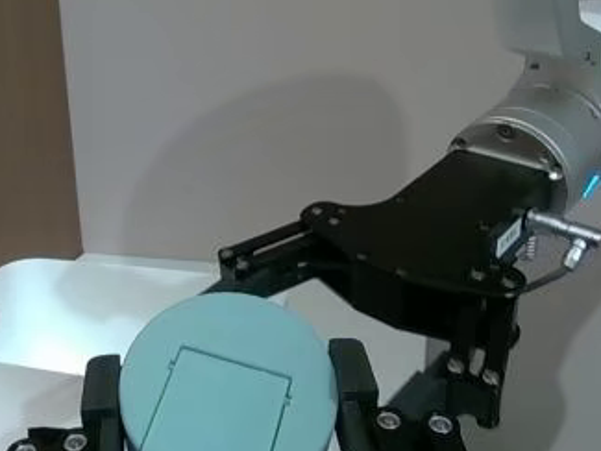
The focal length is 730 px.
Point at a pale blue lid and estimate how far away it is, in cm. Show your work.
Location: (224, 414)
Edge pixels: (123, 424), (336, 397)
Span in pixels = sqrt((336 - 123)**2 + (424 - 397)**2) = 215 px
Real span ~ 4.8 cm
Depth = focal length * real span / span in pixels = 730 * 4.8 / 215 = 16.3 cm
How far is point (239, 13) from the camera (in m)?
0.91
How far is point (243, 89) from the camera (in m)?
0.93
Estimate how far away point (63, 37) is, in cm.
100.5
